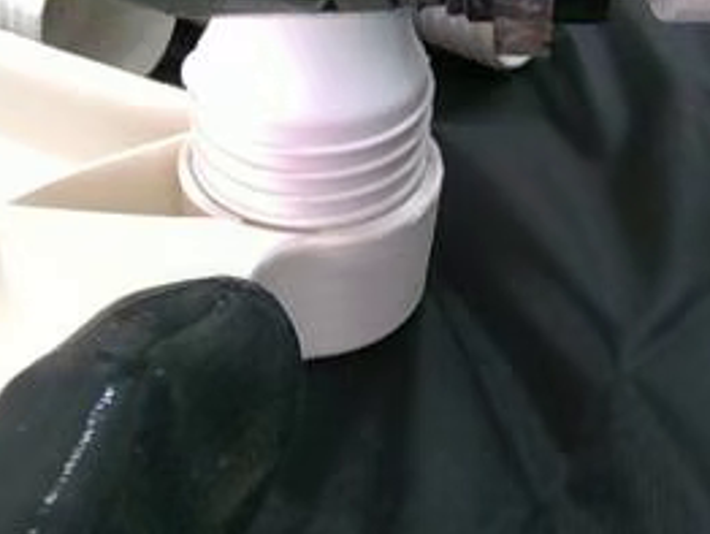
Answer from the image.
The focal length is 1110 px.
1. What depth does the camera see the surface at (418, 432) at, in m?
0.269 m.
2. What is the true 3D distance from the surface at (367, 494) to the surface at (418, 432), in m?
Straight line: 0.022 m.
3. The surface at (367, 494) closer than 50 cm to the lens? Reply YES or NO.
YES
